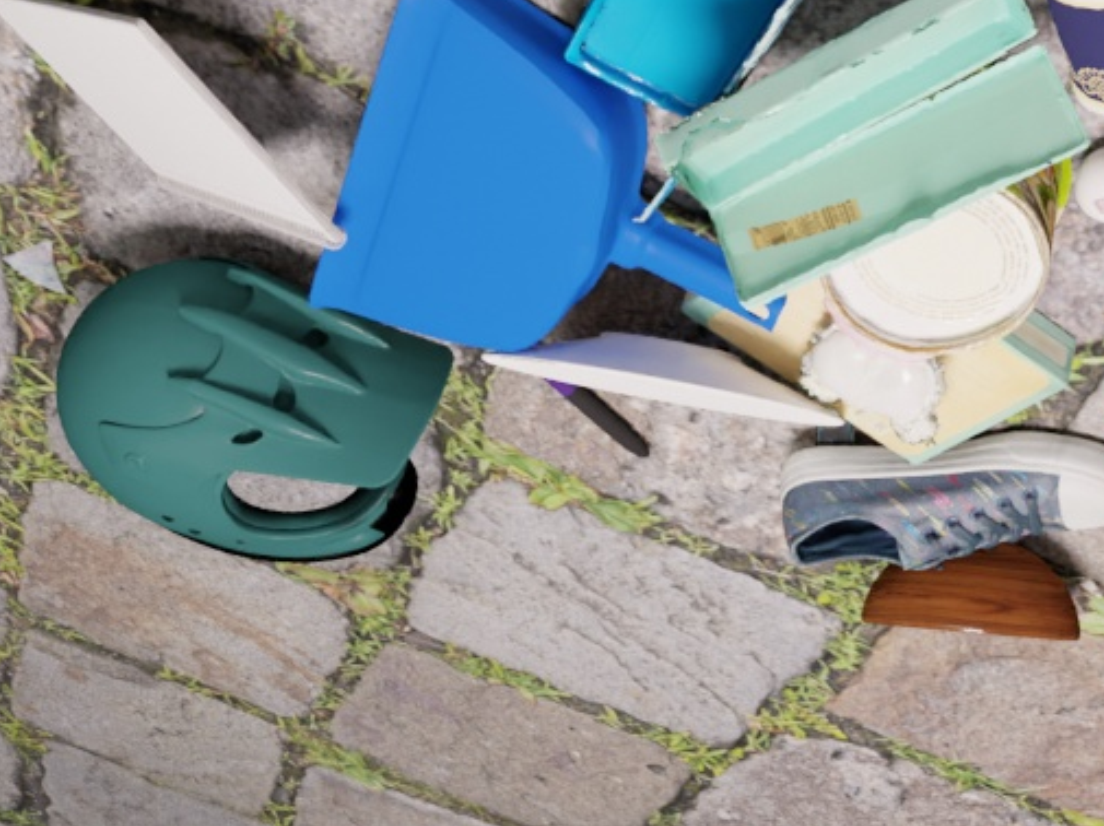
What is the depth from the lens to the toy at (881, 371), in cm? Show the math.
Edges: (801, 358), (936, 418)
Actual span across the view ≈ 8.5 cm
Span in pixels = √((936 − 801)² + (418 − 358)²) = 148 px
Focal length ≈ 2010 px
Distance = focal length × actual span ÷ span in pixels = 2010 × 8.5 ÷ 148 = 115.4 cm
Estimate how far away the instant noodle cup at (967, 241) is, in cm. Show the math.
Edges: (1047, 159), (892, 347)
Actual span across the view ≈ 12.8 cm
Span in pixels = √((1047 − 892)² + (347 − 159)²) = 244 px
Distance = focal length × actual span ÷ span in pixels = 2010 × 12.8 ÷ 244 = 105.4 cm
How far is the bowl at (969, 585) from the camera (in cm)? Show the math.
Edges: (865, 598), (1078, 614)
Actual span across the view ≈ 14.5 cm
Span in pixels = √((1078 − 865)² + (614 − 598)²) = 214 px
Distance = focal length × actual span ÷ span in pixels = 2010 × 14.5 ÷ 214 = 136.2 cm
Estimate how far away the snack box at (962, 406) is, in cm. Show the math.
Edges: (681, 307), (1072, 359)
Actual span across the view ≈ 23.7 cm
Span in pixels = √((1072 − 681)² + (359 − 307)²) = 394 px
Distance = focal length × actual span ÷ span in pixels = 2010 × 23.7 ÷ 394 = 120.9 cm
